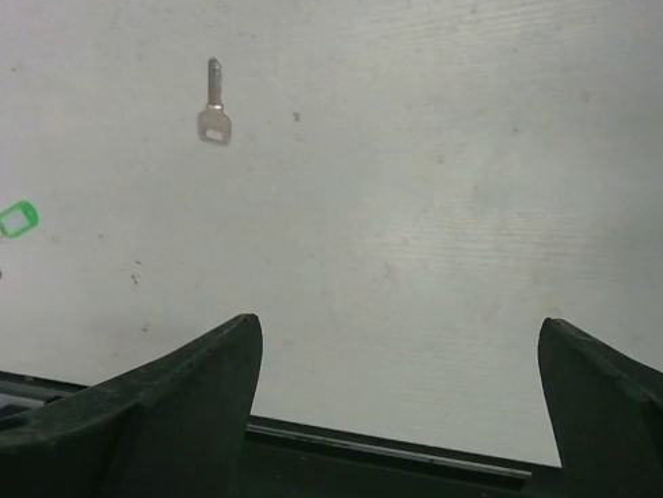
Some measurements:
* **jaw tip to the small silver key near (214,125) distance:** 254 millimeters
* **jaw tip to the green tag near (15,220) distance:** 446 millimeters
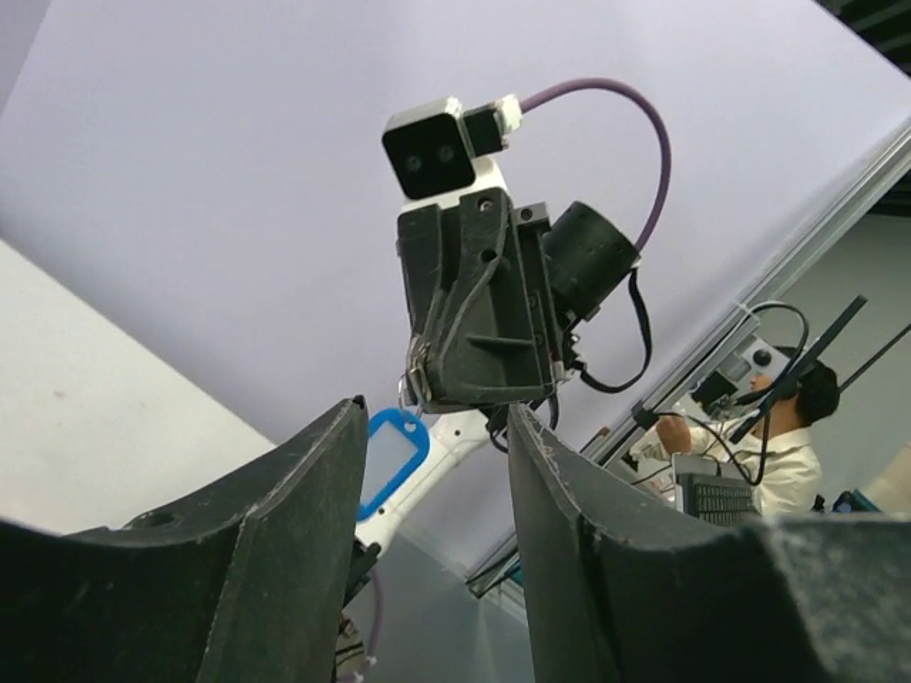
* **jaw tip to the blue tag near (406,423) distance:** 32 millimeters
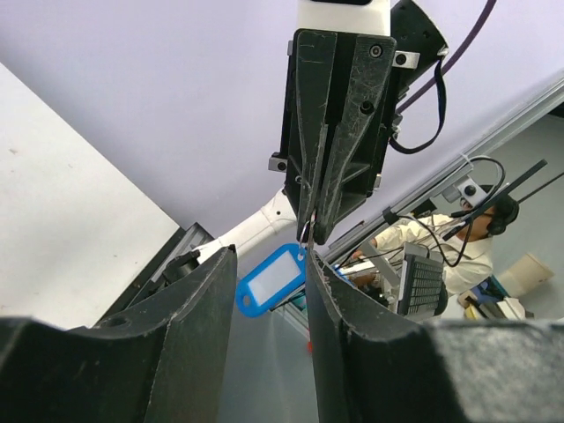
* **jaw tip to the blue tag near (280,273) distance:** 26 millimeters
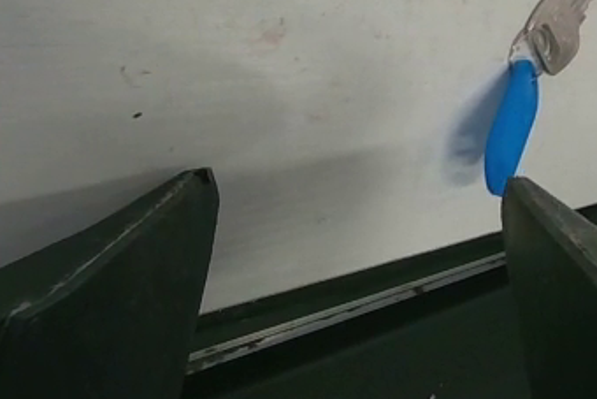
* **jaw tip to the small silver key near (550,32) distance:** 103 millimeters
